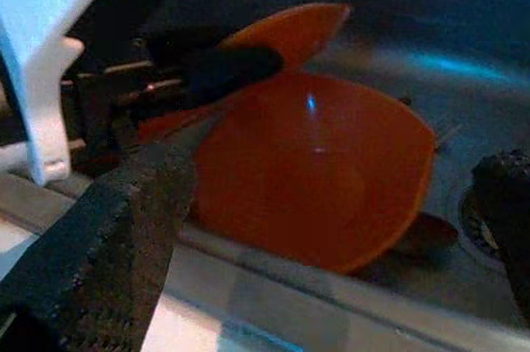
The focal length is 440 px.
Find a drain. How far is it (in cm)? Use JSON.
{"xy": [472, 221], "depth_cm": 37.2}
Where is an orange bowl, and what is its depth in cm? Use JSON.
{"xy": [314, 173], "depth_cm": 39.3}
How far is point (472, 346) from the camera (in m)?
0.128
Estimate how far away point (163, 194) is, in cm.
8.4
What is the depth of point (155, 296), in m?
0.081
